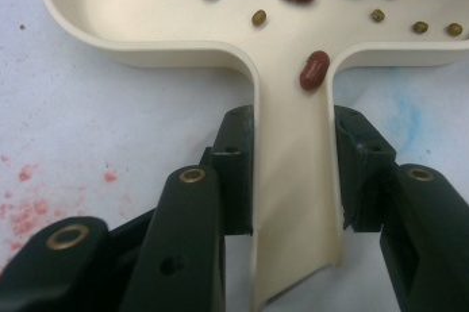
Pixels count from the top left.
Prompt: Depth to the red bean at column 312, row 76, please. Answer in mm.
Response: 101 mm

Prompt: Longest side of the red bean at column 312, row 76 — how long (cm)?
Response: 1.4 cm

